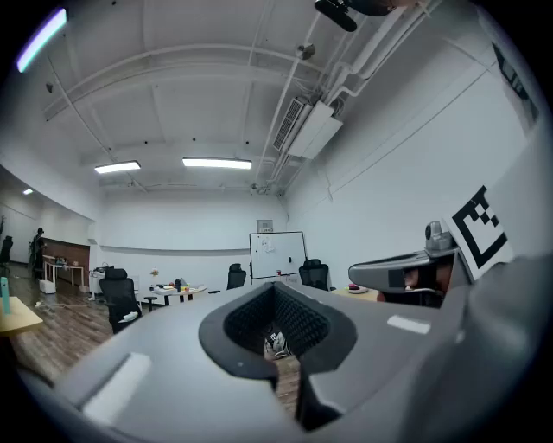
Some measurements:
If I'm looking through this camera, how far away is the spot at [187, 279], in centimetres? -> 276
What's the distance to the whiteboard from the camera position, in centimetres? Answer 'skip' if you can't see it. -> 270
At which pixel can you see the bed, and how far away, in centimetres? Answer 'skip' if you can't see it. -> skip
